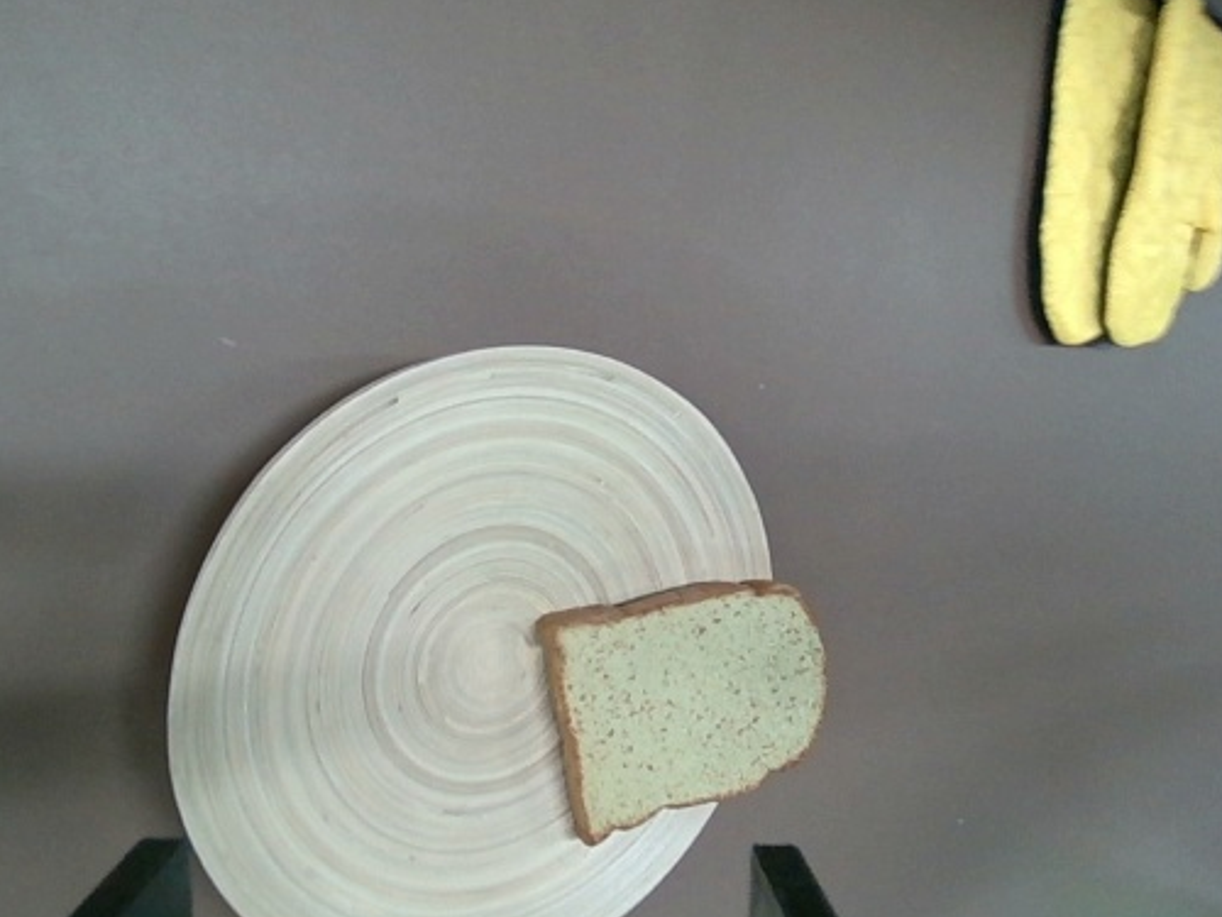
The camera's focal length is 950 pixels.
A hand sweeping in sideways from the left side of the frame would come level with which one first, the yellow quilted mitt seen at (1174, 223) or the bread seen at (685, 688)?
The bread
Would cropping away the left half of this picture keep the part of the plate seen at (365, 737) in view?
No
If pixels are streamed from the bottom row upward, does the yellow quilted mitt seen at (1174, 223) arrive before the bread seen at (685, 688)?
No
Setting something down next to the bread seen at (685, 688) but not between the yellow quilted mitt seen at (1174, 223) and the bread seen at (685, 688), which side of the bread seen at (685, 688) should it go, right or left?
Left
